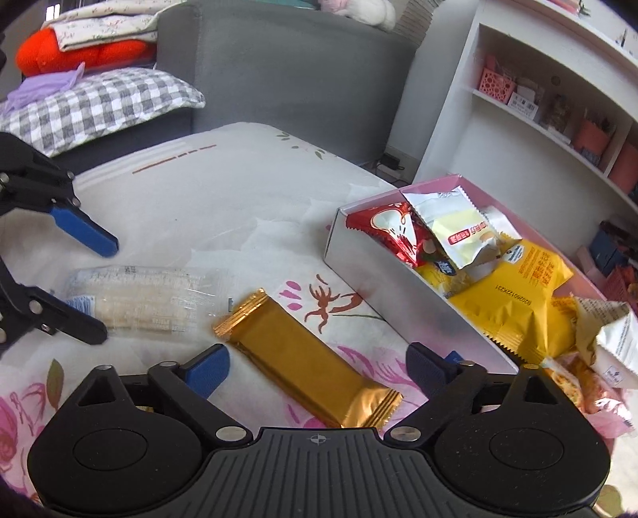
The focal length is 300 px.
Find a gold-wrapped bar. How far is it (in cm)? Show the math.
Location: (307, 359)
Edges: (286, 393), (324, 342)
Apparent size = √((324 − 286)² + (393 − 342)²) = 64 px
Real size ≈ 3.4 cm
Depth = focal length × real size ÷ apparent size = 300 × 3.4 ÷ 64 = 15.9 cm
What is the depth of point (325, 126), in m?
0.710
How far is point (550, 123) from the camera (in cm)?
62.9
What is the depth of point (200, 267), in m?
0.193
